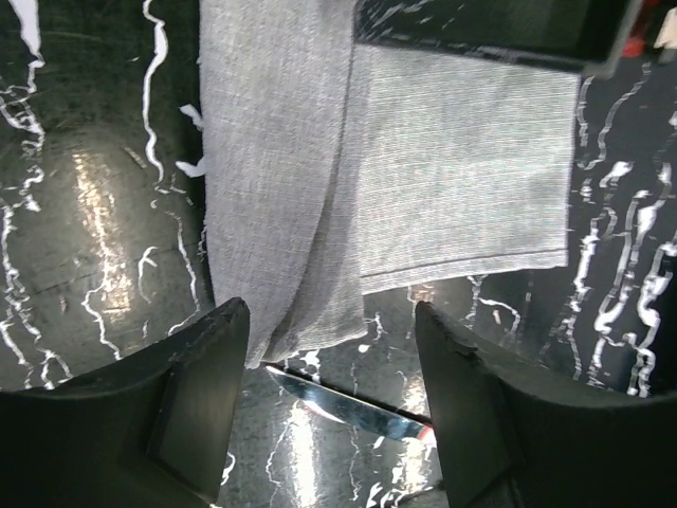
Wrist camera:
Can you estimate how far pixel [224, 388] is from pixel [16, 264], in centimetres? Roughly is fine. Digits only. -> 12
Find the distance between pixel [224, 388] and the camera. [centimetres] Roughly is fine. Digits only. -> 12
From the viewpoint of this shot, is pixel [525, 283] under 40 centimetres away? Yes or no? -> yes
